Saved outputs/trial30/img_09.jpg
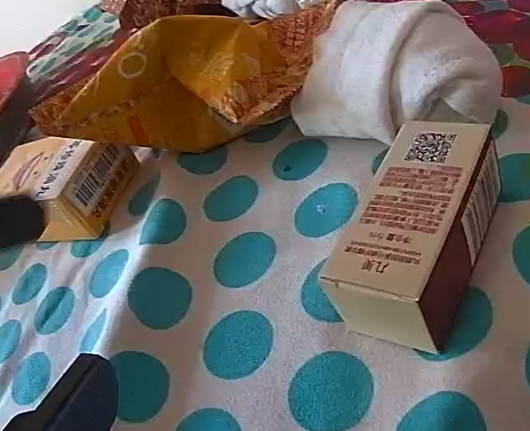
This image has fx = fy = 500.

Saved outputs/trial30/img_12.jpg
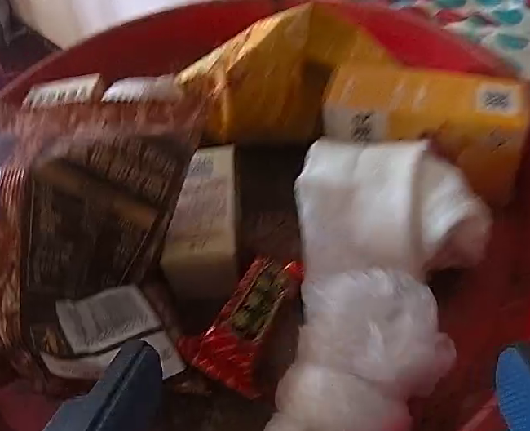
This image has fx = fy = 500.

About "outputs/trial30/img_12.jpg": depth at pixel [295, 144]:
0.24 m
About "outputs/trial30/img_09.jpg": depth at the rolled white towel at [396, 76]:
0.16 m
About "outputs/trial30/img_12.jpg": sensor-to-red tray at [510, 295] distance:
0.18 m
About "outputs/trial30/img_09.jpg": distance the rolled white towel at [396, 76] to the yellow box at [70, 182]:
0.14 m
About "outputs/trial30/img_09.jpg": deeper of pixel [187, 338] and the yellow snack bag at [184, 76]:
The yellow snack bag at [184, 76]
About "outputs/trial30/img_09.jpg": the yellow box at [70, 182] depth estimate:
0.21 m
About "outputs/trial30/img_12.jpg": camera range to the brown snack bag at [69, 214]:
0.15 m
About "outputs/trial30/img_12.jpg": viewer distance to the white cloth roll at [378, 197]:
0.17 m
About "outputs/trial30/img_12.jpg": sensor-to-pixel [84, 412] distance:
0.08 m
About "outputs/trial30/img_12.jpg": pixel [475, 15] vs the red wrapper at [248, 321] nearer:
The red wrapper at [248, 321]
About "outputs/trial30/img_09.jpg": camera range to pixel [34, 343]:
0.20 m
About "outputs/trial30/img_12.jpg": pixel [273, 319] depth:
0.18 m
